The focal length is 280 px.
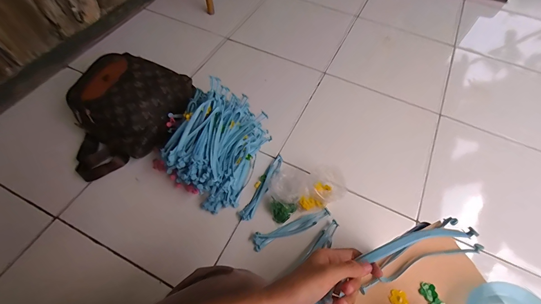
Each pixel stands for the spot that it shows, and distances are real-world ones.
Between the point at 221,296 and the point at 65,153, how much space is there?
2.769 ft

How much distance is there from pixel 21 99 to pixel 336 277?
978mm

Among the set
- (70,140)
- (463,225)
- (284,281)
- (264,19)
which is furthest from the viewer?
(264,19)

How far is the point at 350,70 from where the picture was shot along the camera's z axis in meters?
1.043

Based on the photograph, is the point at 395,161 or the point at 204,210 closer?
the point at 204,210

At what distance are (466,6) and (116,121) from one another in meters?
1.476

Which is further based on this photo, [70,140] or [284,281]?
[70,140]

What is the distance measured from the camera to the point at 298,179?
0.720 metres

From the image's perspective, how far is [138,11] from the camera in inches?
41.21

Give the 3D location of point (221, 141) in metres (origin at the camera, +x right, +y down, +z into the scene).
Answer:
(-0.113, -0.024, 0.653)

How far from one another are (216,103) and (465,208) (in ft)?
2.422

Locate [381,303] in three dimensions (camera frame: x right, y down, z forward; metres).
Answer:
(0.153, 0.207, 0.385)

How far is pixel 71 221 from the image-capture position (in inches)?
26.96

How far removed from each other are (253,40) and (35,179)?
86.0 cm

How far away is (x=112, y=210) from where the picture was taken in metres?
0.715

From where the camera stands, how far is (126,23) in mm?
1022

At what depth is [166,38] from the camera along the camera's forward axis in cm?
96.7

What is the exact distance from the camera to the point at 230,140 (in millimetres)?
672

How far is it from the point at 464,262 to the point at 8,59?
3.770ft

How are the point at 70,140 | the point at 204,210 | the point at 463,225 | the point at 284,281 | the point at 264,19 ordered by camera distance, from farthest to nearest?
the point at 264,19
the point at 70,140
the point at 463,225
the point at 204,210
the point at 284,281

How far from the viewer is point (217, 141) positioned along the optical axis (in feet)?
2.111

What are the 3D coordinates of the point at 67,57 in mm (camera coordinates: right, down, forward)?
(-665, -311, 919)

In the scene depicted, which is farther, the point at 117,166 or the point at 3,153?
the point at 3,153
